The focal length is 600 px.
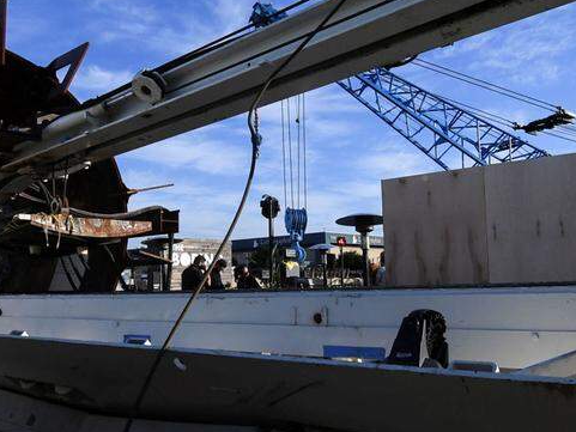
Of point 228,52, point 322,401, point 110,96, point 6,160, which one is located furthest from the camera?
point 6,160

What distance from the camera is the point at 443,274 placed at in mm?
6666

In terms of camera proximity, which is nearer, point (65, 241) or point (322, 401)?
point (322, 401)

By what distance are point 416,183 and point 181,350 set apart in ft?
16.8

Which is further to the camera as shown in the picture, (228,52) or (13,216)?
(13,216)

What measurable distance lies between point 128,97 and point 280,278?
40.6 feet

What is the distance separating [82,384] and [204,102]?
188cm

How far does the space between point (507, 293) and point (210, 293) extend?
195 cm

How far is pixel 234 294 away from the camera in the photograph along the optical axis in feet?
11.7

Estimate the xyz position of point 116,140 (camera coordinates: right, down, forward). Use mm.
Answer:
(-1327, -580, 4656)

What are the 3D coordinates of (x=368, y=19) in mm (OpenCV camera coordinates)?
(397, -971, 2998)

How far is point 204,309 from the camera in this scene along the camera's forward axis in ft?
12.4

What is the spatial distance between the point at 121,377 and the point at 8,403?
170 centimetres

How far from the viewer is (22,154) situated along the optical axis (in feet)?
17.2

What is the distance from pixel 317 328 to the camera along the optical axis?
314 cm

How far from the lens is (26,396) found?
4067 millimetres

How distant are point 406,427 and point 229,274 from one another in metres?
22.9

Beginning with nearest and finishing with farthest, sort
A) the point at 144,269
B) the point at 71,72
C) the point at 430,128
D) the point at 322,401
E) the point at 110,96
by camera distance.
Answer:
the point at 322,401 → the point at 110,96 → the point at 71,72 → the point at 144,269 → the point at 430,128

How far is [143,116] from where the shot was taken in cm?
418

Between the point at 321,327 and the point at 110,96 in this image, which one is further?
the point at 110,96

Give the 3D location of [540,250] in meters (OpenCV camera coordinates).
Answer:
(2.57, 0.36, 6.08)

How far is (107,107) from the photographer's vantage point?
4.47 metres

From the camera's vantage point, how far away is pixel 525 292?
101 inches
